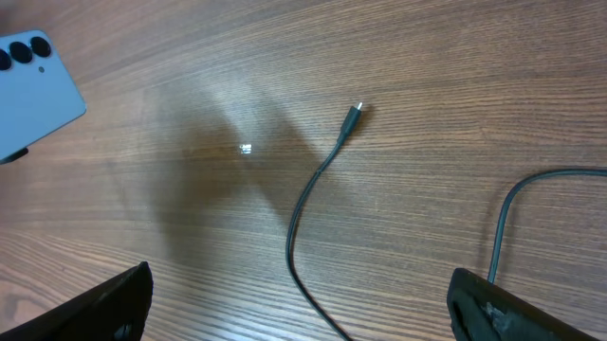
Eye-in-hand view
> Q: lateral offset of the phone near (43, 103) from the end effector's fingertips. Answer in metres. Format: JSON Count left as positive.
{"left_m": 0.196}
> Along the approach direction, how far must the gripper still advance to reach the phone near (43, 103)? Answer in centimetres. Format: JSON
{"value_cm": 15.7}
